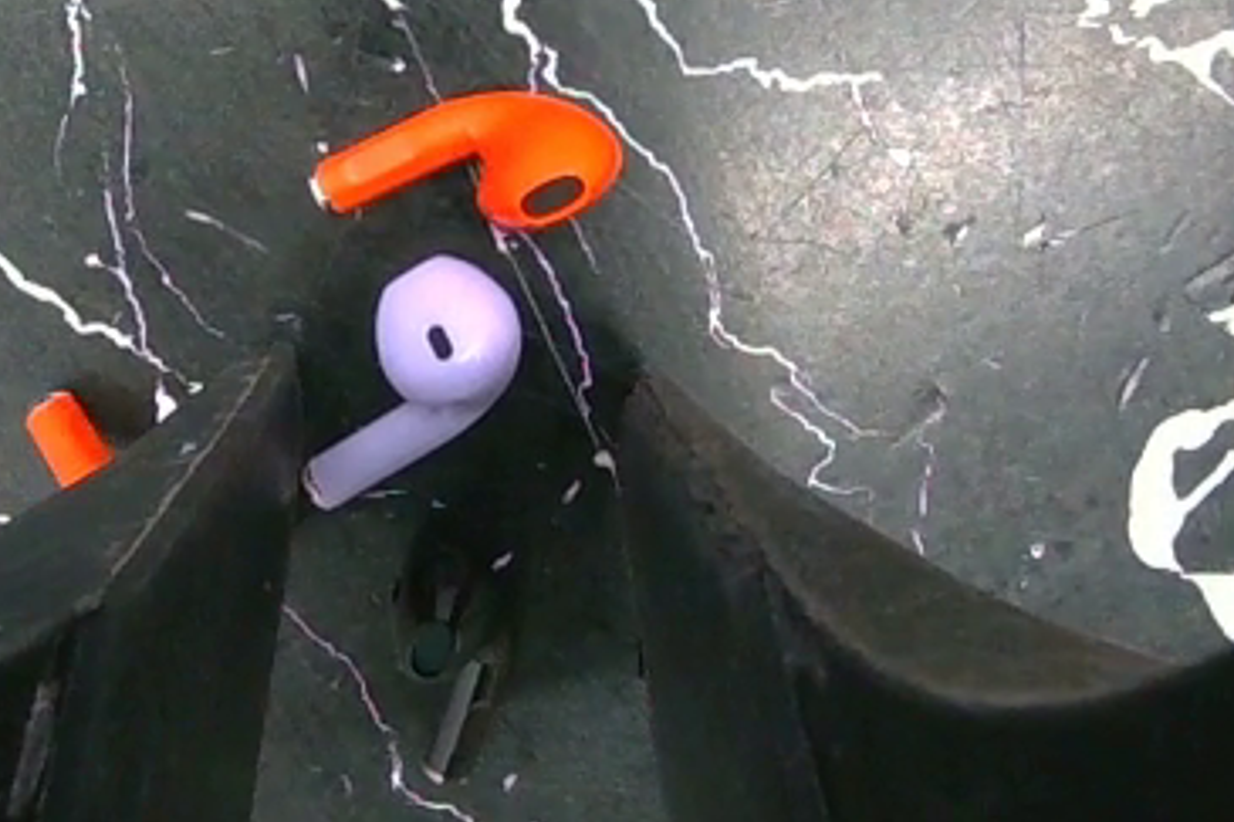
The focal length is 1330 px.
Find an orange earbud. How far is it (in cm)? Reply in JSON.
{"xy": [549, 157], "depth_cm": 13.3}
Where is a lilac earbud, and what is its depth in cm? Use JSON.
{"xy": [444, 323], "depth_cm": 13.9}
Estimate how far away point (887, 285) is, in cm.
14.9
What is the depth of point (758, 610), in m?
0.080
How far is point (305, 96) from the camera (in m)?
0.145
